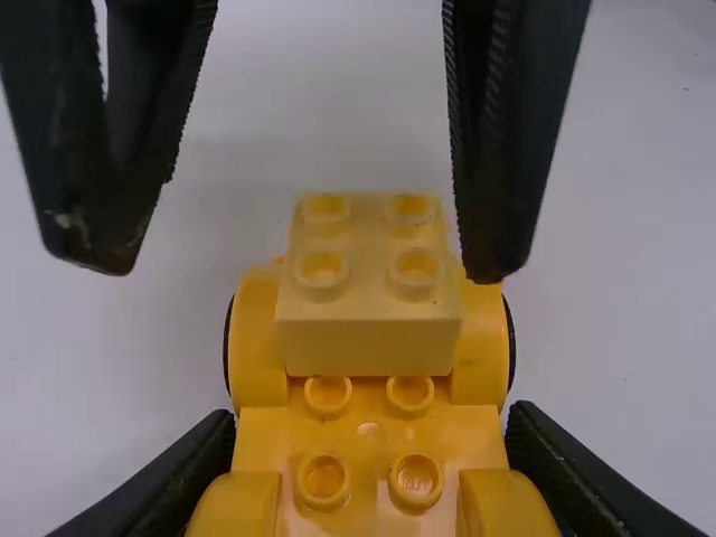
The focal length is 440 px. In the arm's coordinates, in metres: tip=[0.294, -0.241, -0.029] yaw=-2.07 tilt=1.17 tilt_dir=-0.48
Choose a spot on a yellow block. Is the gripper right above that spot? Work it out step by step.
Yellow block: at (369, 307)
Going straight down, the gripper lands at: (369, 431)
Offset right in the image ≈ 0.001 m
Offset up in the image ≈ 0.010 m
Image right, in the arm's axes = (cos(yaw), sin(yaw)) = (cos(-2.07), sin(-2.07)) = (-0.479, -0.878)
Image up, in the arm's axes = (-sin(yaw), cos(yaw)) = (0.878, -0.479)
Move = offset right × image right + offset up × image up = 0.001 × (-0.479, -0.878) + 0.010 × (0.878, -0.479) = (0.008, -0.006) m
Target = tip + move = (0.294, -0.241) + (0.008, -0.006) = (0.302, -0.247) m
Distance to move = √(0.008² + (-0.006)²) = 0.010 m
Lined up (within 0.02 m)? 0.010 < 0.02, so yes
